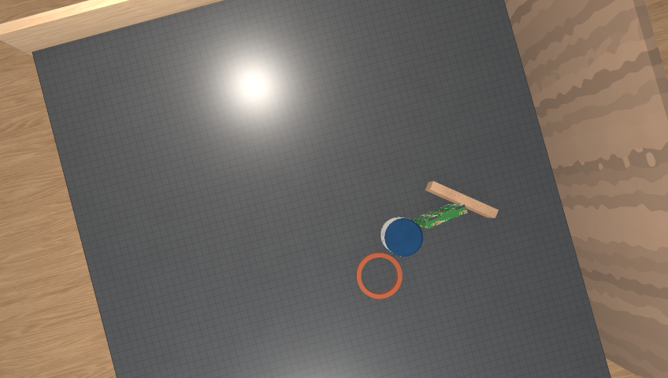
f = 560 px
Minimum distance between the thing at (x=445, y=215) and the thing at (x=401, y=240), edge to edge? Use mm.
7
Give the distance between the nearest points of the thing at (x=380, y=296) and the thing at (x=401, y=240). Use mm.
9
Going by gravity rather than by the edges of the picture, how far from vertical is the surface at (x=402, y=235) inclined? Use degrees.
90
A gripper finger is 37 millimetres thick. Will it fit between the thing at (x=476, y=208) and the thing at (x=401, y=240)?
Yes.
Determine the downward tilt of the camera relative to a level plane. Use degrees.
88
